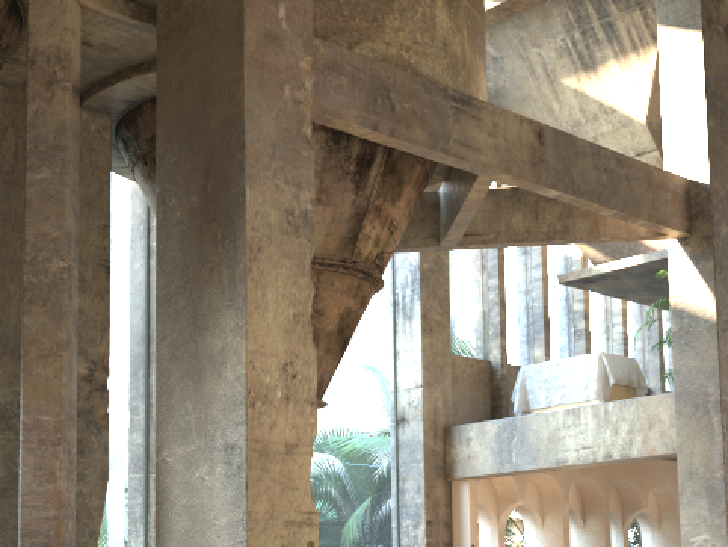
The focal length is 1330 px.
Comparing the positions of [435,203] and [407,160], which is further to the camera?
[435,203]

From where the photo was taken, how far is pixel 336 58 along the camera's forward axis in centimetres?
1148

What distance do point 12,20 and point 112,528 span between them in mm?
36645

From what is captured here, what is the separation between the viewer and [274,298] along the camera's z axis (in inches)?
369

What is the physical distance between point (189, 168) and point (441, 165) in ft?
16.4

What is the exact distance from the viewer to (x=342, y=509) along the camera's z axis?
189ft

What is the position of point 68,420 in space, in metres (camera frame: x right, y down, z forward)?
(-2.13, 1.08, 9.76)

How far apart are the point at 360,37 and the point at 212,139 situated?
2.73 m

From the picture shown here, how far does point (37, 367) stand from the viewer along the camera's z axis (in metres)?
9.77

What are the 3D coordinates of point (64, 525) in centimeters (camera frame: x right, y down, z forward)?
(-213, 179, 950)

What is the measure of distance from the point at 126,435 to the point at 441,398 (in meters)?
33.6

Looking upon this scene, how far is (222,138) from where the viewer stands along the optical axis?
9671mm

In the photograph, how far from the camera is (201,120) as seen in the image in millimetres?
9905

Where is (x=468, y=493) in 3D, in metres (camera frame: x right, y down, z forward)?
(1.38, 2.90, 17.31)

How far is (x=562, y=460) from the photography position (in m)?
16.1

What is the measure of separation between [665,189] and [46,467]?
7.82 metres

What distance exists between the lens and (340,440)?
185 ft

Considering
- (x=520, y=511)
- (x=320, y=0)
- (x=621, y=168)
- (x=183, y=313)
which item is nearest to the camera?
(x=183, y=313)

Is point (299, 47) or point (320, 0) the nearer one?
point (299, 47)

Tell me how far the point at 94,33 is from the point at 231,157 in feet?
8.76

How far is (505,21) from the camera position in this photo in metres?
18.1

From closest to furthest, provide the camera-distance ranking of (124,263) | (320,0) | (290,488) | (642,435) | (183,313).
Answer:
1. (290,488)
2. (183,313)
3. (320,0)
4. (642,435)
5. (124,263)

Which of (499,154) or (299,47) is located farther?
(499,154)
